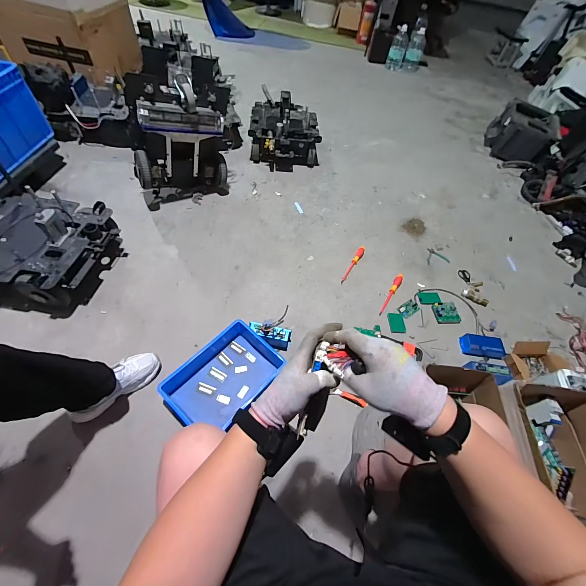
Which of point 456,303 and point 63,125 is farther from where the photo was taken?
point 63,125

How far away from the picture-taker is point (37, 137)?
1.43m

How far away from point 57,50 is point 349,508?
9.349ft

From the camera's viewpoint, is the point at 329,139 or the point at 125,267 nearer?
the point at 125,267

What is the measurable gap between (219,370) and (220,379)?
0.03 m

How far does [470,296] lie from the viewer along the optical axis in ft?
4.32

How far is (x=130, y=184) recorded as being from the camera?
5.098ft

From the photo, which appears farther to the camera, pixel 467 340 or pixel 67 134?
pixel 67 134

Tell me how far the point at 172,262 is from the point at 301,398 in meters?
1.12

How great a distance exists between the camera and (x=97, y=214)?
1.17 m

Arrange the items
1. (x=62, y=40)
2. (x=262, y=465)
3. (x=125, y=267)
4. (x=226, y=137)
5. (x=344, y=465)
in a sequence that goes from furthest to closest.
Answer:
(x=62, y=40) > (x=226, y=137) > (x=125, y=267) > (x=344, y=465) > (x=262, y=465)

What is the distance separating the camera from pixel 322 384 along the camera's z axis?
366 millimetres

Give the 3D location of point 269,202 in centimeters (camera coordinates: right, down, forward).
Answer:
(-12.9, -50.3, 157.4)

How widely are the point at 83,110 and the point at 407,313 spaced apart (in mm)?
2095

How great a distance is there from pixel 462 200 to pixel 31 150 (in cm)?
236.5

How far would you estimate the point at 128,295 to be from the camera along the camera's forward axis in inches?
46.29

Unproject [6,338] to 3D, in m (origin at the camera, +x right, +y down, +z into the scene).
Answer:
(-0.992, 0.159, 0.981)

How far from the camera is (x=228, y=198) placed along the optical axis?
1551 mm

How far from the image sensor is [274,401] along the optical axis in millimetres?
384

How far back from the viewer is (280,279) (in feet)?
4.25

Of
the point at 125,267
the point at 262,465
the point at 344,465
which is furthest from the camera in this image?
the point at 125,267

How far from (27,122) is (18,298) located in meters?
0.90

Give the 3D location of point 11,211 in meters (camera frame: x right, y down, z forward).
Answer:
(-1.149, -0.334, 1.154)
